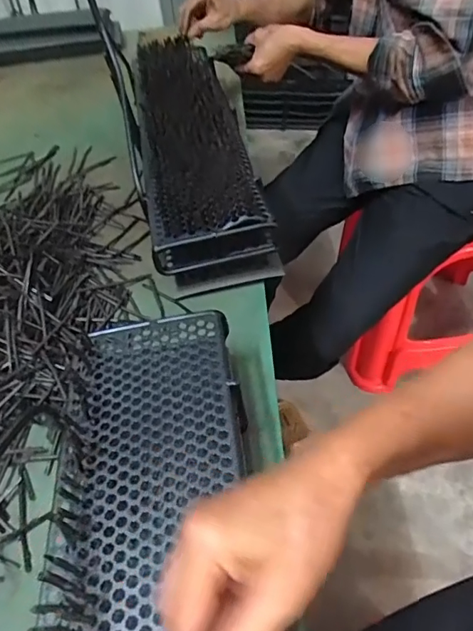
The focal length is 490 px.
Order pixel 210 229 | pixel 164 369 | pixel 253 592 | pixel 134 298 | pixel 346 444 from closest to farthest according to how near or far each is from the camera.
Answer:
pixel 253 592
pixel 346 444
pixel 164 369
pixel 210 229
pixel 134 298

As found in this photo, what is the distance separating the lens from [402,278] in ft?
2.71

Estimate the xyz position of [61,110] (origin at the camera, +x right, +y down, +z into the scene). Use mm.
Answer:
(-363, -425, 1025)

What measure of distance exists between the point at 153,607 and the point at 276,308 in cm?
115.9

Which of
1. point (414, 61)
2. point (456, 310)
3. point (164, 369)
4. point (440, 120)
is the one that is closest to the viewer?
point (164, 369)

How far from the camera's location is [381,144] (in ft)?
2.66

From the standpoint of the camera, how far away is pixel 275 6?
0.86m

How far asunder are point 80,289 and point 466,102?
632 millimetres

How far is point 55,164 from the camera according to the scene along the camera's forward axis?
0.86 m

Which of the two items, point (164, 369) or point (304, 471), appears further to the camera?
point (164, 369)

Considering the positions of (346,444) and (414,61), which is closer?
(346,444)

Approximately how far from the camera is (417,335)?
5.091 ft

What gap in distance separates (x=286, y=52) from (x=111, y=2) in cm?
160.9

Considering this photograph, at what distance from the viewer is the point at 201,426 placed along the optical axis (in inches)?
15.51

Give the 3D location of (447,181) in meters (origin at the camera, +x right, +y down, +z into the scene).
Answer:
(0.340, -0.215, 0.795)

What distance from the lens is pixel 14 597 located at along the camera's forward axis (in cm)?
39.8

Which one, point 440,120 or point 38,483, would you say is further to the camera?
point 440,120

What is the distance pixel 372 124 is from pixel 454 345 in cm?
53.7

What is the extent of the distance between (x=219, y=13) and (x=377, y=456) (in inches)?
31.41

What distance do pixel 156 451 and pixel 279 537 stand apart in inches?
6.47

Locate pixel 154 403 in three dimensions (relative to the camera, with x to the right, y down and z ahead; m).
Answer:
(-0.069, 0.074, 0.414)

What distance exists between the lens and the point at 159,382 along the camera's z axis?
0.43 meters

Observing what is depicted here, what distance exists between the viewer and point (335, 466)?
261mm
